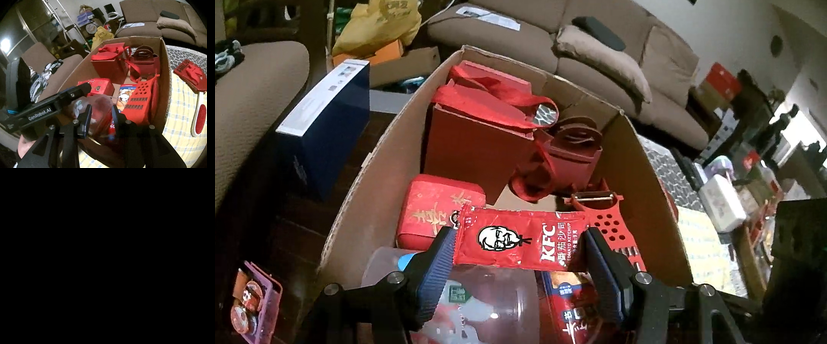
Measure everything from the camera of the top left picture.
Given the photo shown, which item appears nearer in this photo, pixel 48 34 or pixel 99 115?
pixel 99 115

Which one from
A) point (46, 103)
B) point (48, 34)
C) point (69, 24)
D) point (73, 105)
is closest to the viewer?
point (46, 103)

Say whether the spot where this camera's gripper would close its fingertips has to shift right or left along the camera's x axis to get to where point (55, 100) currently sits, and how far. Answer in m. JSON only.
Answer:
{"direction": "left", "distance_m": 0.052}

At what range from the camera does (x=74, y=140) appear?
5.3cm

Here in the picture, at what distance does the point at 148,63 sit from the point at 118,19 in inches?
44.51

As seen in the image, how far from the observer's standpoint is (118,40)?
0.909 feet

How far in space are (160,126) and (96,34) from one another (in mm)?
1086

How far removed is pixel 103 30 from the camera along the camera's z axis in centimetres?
75.5

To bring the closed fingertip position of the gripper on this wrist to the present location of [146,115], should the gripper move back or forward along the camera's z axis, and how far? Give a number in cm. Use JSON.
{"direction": "back", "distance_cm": 2.0}

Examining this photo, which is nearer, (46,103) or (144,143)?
(144,143)

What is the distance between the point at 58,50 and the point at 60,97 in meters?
1.282

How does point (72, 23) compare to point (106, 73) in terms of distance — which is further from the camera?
point (72, 23)

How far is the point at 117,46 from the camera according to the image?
26.3 centimetres

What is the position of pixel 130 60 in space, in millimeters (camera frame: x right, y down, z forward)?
(101, -88, 255)

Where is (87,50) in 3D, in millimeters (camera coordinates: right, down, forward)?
(-210, -508, 1069)

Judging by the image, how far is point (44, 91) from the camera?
58.4 cm

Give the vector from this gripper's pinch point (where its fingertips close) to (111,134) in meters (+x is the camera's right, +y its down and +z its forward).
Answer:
(0.020, 0.064, 0.013)

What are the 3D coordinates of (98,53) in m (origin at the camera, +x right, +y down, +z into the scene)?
(-0.014, -0.127, 0.293)

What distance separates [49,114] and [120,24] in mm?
1341

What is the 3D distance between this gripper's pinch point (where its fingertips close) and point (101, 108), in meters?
0.047

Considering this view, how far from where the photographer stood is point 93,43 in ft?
3.268

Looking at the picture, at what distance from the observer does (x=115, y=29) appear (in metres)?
0.885

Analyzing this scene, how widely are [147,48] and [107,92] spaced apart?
0.199 m

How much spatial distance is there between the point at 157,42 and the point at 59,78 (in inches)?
26.94

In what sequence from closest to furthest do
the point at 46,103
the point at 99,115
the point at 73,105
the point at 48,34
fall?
the point at 46,103 → the point at 99,115 → the point at 73,105 → the point at 48,34

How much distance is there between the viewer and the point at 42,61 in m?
0.826

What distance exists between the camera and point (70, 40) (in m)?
0.789
